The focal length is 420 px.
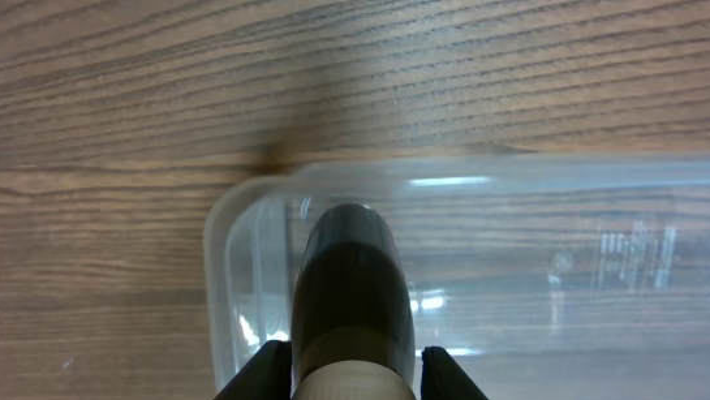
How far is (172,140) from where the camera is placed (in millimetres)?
213

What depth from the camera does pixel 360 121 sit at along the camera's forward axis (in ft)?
0.70

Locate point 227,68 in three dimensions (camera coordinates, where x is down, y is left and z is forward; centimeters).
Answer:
(-6.4, 6.2, 20.6)

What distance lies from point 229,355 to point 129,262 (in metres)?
0.08

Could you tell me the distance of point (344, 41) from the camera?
205 millimetres

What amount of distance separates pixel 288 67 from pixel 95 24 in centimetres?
9.3

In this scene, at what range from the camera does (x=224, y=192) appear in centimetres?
22.0

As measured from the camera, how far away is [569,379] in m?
0.25

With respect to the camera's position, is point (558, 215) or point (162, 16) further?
point (558, 215)

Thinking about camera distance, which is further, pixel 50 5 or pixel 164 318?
pixel 164 318

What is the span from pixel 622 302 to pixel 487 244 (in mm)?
88

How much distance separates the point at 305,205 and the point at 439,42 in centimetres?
10.4

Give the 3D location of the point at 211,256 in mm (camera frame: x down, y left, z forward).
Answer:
(30, 78, 227)

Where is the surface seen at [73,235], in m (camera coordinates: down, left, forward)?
(0.019, 0.151, 0.223)

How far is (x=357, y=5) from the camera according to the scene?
0.20 m

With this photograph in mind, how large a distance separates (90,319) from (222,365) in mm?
78

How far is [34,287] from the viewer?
23.0 cm

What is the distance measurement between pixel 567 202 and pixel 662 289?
0.08 m

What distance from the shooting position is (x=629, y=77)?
0.690 feet

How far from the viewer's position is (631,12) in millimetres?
204

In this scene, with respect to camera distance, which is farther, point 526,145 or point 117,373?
point 117,373
